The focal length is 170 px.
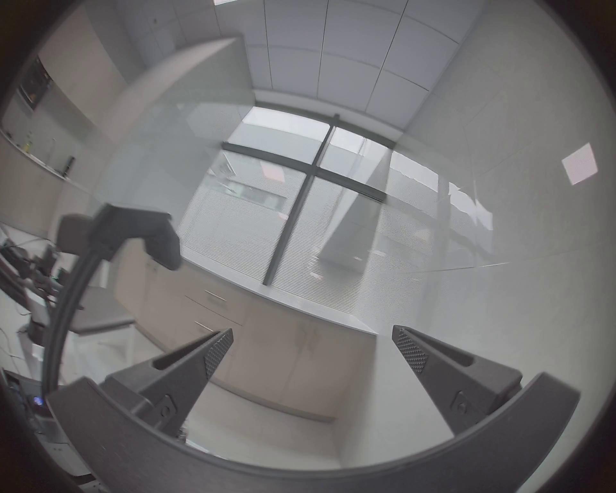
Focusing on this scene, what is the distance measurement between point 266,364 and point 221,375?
1.096 feet

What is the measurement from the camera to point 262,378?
33.54 inches

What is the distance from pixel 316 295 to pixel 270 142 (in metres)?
1.804

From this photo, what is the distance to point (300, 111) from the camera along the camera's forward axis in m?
1.898

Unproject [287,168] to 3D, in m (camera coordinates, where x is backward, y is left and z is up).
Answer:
(-1.721, 0.231, 0.853)

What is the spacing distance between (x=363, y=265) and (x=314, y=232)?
1.851 ft

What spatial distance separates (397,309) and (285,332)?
2.156 ft

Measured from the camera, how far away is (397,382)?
1.805ft

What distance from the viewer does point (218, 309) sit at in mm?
919

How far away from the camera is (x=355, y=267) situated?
152.1 cm

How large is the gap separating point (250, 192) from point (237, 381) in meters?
1.656

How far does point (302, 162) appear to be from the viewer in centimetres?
173.0

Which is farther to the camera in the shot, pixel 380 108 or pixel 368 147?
pixel 368 147

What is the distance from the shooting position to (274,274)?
145.6cm

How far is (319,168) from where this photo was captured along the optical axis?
1.712 meters

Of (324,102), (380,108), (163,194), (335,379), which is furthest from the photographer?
(324,102)

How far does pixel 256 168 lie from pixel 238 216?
59.4cm

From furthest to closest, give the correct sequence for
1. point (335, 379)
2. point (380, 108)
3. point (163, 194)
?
point (380, 108) → point (163, 194) → point (335, 379)

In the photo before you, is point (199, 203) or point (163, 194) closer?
point (163, 194)

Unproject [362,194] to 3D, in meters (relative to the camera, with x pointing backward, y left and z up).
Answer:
(-1.670, -0.572, 0.553)

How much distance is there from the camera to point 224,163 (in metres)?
1.713

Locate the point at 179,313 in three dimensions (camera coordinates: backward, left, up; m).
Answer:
(-0.898, 0.867, -0.448)

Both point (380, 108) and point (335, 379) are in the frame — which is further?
point (380, 108)
